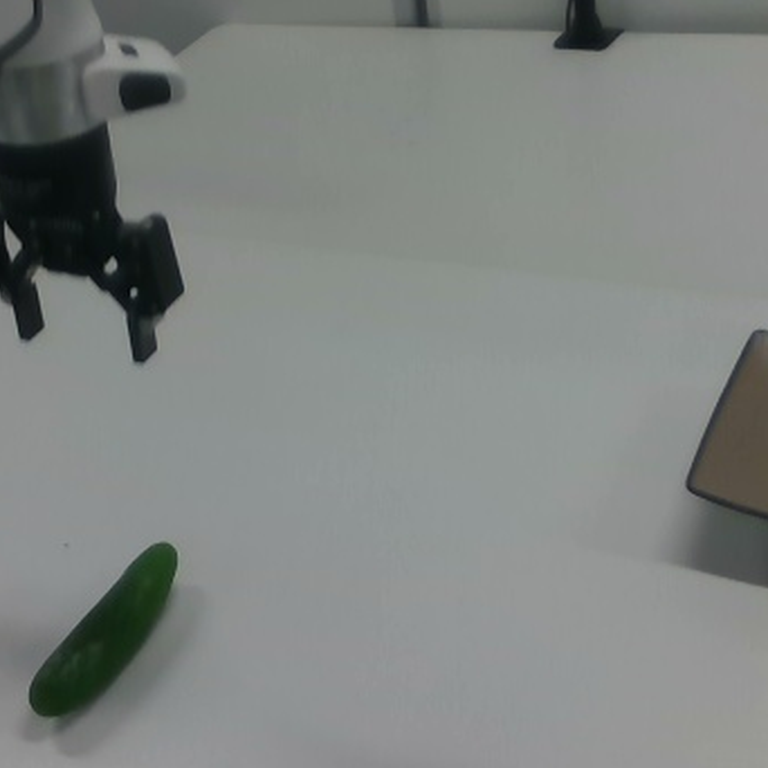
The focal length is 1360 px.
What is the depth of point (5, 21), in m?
0.727
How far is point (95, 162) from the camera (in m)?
0.843
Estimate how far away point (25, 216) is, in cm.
84.6
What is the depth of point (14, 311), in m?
0.934
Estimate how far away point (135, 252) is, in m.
0.856
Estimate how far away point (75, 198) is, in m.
0.840
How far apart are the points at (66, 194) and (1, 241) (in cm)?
11.0
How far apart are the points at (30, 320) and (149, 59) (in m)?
0.217
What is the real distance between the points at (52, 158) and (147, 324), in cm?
13.2
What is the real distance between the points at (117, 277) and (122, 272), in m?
0.006
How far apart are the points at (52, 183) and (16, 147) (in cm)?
3.2
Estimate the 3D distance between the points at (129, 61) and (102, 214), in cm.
10.0
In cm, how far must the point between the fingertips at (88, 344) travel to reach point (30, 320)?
4.6
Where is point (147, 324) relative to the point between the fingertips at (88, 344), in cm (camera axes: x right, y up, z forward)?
4.5, 1.4, -4.3
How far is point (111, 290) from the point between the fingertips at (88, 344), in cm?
7.1
